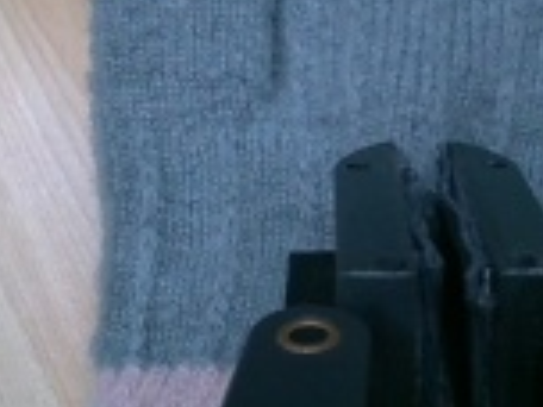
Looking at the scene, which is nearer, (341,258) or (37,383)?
(341,258)

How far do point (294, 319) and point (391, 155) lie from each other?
3.8 cm

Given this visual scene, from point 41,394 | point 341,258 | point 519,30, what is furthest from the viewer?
point 41,394

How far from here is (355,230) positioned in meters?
0.085

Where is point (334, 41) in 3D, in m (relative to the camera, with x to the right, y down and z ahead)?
(0.010, -0.025, 0.118)

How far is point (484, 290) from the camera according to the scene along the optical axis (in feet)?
0.255

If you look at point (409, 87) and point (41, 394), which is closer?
point (409, 87)

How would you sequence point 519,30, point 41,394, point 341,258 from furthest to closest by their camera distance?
1. point 41,394
2. point 519,30
3. point 341,258

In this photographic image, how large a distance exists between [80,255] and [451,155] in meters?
0.098

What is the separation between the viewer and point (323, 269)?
91mm

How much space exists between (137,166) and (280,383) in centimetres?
6.6

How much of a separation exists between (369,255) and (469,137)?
0.137 feet

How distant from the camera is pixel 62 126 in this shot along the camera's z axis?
18.1 cm

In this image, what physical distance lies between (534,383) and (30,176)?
0.434ft

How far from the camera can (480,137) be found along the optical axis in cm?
11.3

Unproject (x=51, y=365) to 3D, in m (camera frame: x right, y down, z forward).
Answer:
(-0.045, 0.033, 0.168)

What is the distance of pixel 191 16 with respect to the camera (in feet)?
0.383

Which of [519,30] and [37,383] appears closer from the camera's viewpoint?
[519,30]

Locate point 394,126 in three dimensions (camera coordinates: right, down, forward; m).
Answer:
(0.019, -0.012, 0.115)

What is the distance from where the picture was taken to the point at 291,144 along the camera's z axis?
120mm

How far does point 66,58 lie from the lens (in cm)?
18.4

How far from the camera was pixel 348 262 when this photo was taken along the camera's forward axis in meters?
0.079
